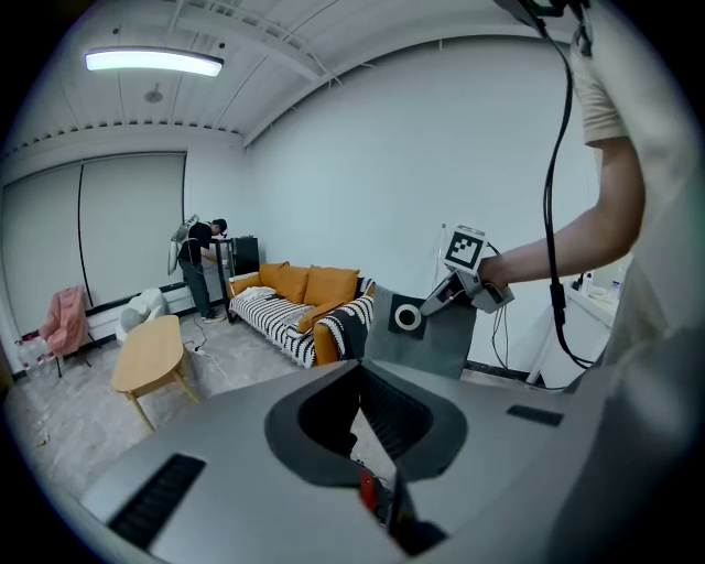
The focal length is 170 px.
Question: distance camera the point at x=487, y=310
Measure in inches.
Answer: ~10.1 inches

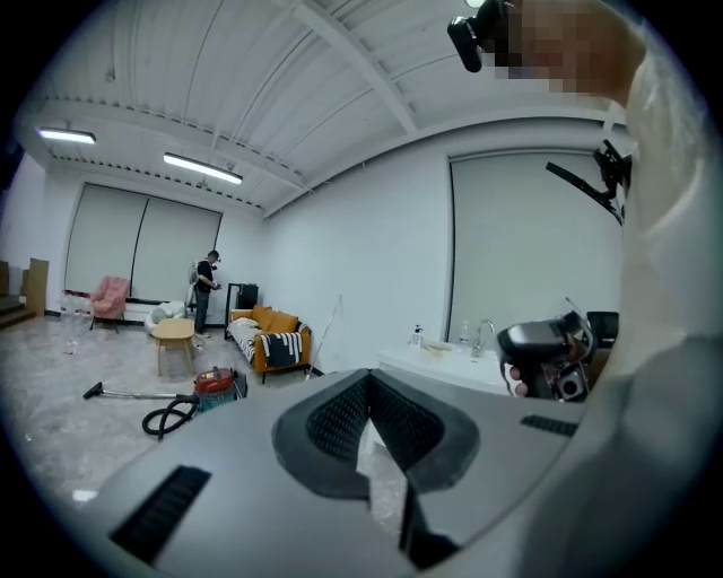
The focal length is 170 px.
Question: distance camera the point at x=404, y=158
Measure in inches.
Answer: ~61.7 inches

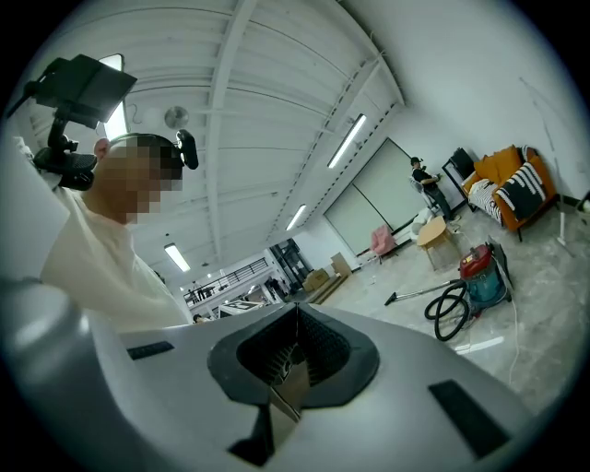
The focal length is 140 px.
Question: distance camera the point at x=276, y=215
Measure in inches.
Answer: ~155.7 inches

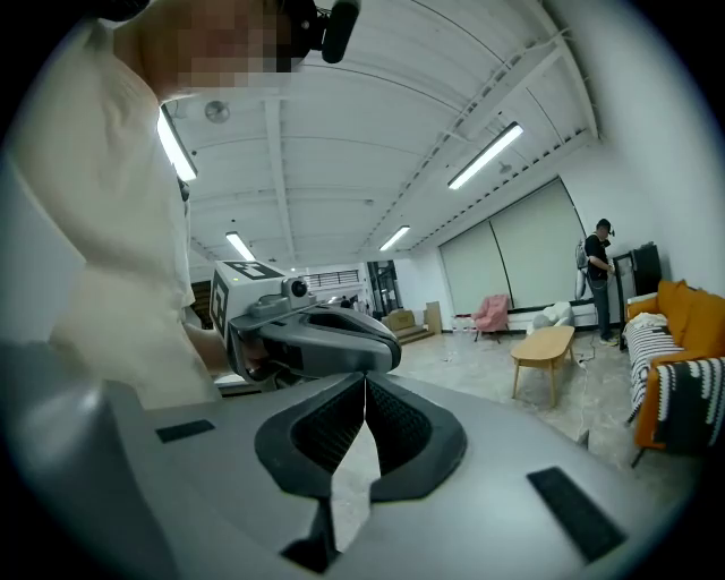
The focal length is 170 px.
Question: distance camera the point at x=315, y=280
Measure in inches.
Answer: ~204.7 inches

